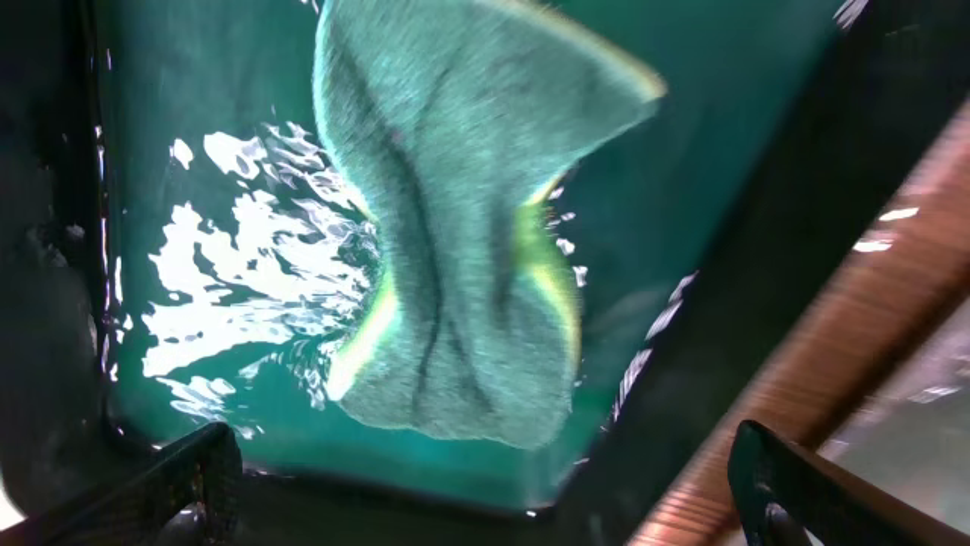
After going 0.02 meters forward, am I still short of the green sponge located at column 473, row 91?
Yes.
How much do I need to move up or down, in my own frame, to center the gripper on the green sponge located at column 473, row 91? Roughly is fine.
Up 0.06 meters.
